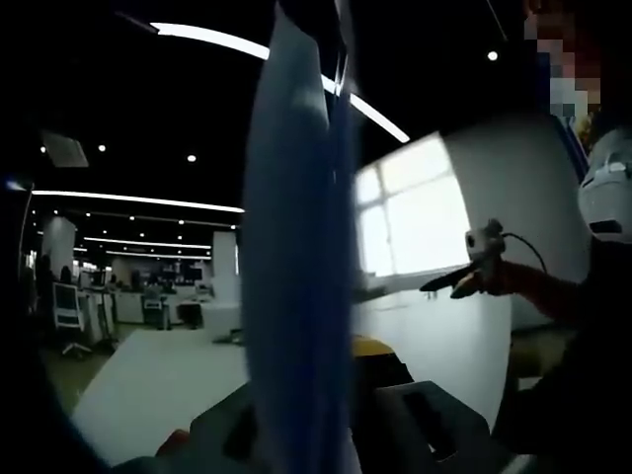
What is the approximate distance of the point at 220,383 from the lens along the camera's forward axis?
13.29 inches

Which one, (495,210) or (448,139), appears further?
(448,139)

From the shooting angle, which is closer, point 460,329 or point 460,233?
point 460,329

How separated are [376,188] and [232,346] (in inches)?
122.92

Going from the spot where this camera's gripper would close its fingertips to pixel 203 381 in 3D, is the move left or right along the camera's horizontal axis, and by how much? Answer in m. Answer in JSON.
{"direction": "left", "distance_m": 0.301}

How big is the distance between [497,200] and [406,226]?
4.489ft

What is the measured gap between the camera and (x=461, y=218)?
2.311 metres

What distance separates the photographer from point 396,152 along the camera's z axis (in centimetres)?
308.5

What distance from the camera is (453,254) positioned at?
2.345 meters

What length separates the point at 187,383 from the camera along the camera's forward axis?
0.296m

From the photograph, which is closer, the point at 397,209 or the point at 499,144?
the point at 499,144

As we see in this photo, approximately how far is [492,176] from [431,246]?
1.285 metres

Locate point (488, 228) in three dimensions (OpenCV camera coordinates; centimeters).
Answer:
(29.1, -1.8, 31.4)

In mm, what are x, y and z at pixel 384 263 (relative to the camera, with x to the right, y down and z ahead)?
(773, 380, 3087)

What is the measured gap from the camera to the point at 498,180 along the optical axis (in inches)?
76.50

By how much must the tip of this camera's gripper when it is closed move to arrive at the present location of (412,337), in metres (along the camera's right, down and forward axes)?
(0.268, 0.284, 0.488)

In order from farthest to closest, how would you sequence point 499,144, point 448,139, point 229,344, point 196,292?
point 196,292 > point 448,139 > point 499,144 > point 229,344

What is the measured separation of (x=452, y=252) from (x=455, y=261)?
0.122 metres

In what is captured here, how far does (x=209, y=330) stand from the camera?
2.175 ft

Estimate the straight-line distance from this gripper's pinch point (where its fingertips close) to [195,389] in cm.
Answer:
43.3

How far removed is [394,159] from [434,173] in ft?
2.486

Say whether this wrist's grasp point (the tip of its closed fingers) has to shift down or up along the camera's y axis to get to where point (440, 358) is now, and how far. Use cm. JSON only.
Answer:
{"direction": "down", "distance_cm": 24.0}

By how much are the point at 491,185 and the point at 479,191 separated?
19.1 centimetres

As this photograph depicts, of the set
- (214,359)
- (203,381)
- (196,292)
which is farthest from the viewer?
(196,292)

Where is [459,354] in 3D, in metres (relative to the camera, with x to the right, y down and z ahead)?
(0.309, 0.284, 0.385)

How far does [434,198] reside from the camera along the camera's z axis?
2608 millimetres

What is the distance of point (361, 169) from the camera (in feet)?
11.665
